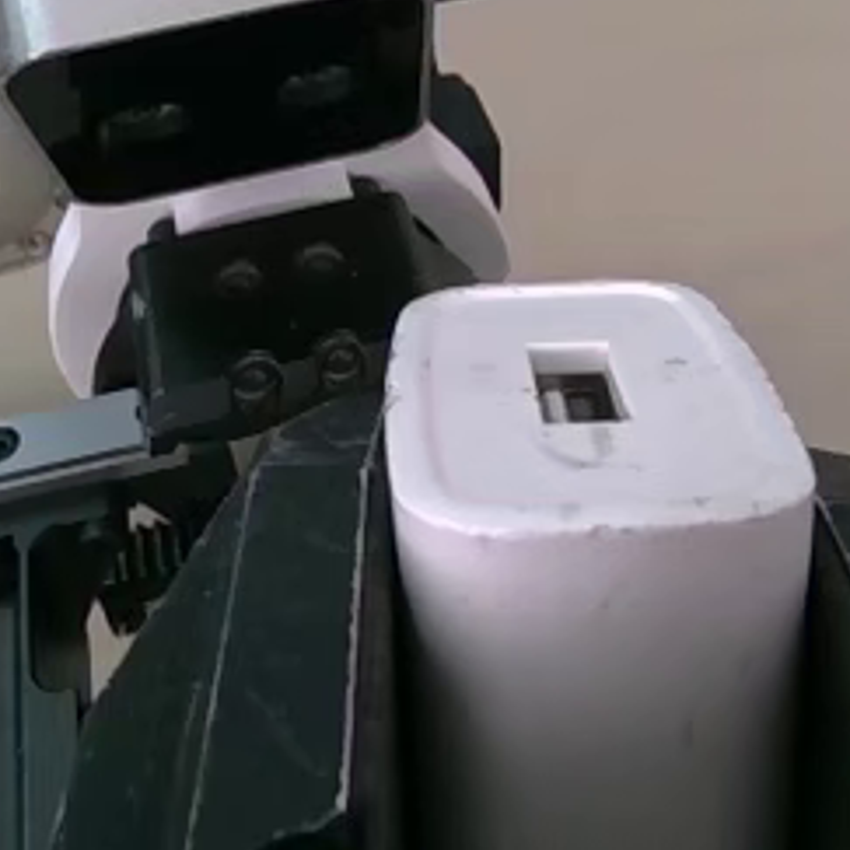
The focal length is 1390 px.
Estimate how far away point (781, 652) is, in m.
0.070
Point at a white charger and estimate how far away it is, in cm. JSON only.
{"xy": [596, 452], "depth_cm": 7.3}
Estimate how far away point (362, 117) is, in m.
0.154
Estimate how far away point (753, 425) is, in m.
0.076
